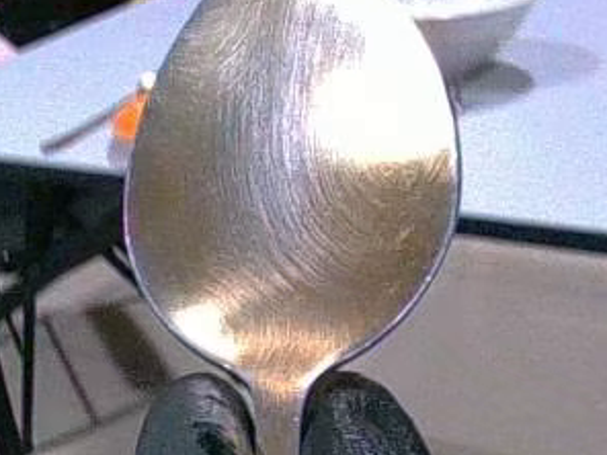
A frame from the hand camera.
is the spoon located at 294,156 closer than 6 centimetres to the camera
no
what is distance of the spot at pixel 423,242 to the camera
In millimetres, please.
~110 millimetres
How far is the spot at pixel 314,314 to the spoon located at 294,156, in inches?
~0.9 inches
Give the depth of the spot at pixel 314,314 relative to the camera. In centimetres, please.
~10.9 centimetres
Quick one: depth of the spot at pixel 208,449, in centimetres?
~7.7 centimetres
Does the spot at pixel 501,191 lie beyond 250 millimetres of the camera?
yes
